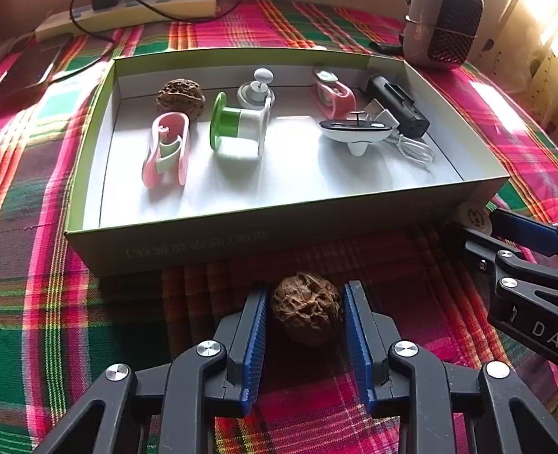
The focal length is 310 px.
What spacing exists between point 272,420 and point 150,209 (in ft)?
0.369

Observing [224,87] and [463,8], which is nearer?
[224,87]

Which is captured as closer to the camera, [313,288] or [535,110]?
[313,288]

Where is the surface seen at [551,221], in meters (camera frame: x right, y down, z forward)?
(0.241, -0.002, 0.195)

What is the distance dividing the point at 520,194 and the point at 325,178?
186mm

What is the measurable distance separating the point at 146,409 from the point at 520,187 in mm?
306

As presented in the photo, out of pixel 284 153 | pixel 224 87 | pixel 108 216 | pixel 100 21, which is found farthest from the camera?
pixel 100 21

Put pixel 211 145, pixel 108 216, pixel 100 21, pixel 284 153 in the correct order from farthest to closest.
pixel 100 21 → pixel 284 153 → pixel 211 145 → pixel 108 216

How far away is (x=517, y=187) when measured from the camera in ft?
0.696

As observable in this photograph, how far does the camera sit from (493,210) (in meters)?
0.171

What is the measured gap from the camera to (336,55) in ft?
0.708

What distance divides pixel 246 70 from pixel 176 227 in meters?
0.154

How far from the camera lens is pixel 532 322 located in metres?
0.078

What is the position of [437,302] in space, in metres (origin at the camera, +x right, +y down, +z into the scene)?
(0.081, 0.040, 0.141)

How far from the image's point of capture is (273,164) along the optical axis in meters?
0.178

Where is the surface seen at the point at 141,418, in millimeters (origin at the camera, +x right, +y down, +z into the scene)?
(-39, 53, 67)

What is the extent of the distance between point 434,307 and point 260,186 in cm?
11.2

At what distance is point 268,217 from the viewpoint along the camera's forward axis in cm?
11.8

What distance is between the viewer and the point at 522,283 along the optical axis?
3.41 inches

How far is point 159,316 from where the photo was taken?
0.394 ft

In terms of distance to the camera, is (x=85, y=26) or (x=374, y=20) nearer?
(x=85, y=26)

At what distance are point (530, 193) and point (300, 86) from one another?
231 mm

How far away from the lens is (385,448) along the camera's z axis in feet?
0.319
